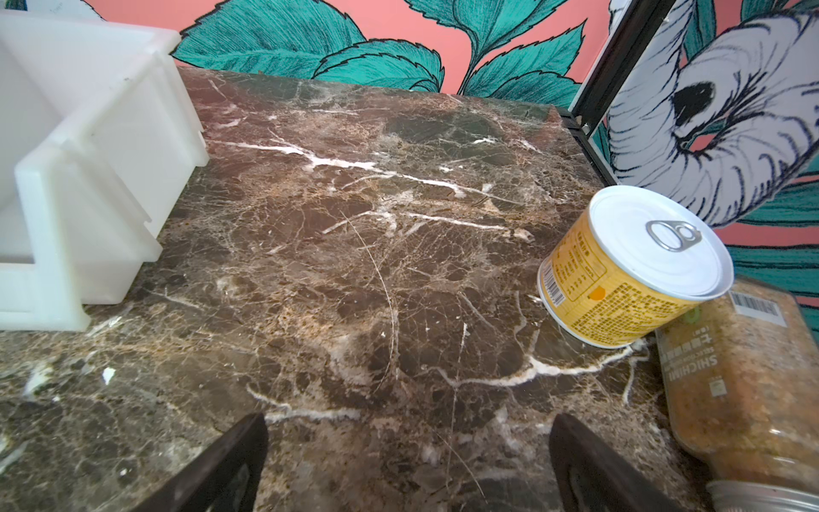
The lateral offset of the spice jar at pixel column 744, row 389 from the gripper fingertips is 15.6 centimeters right.
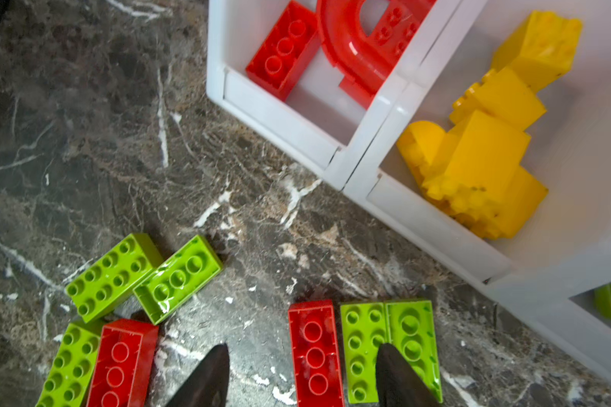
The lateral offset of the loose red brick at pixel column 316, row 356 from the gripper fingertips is 1.2 centimeters right.
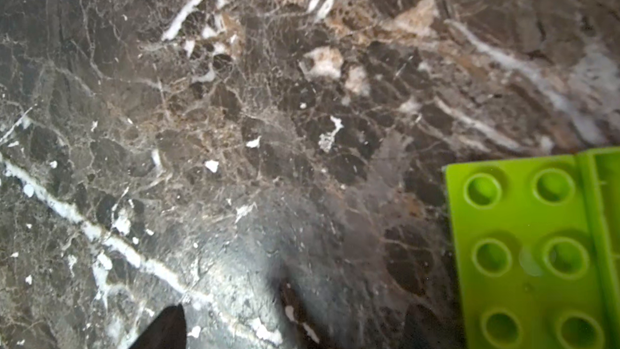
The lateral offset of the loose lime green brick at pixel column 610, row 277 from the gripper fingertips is 7.6 centimeters right.
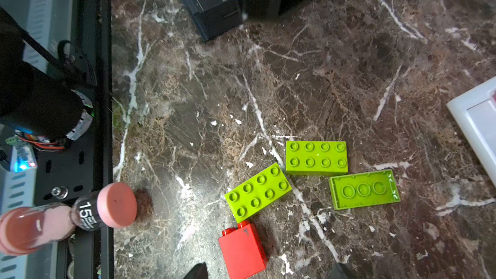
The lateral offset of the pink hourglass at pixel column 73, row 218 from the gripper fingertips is 18.3 centimeters left.
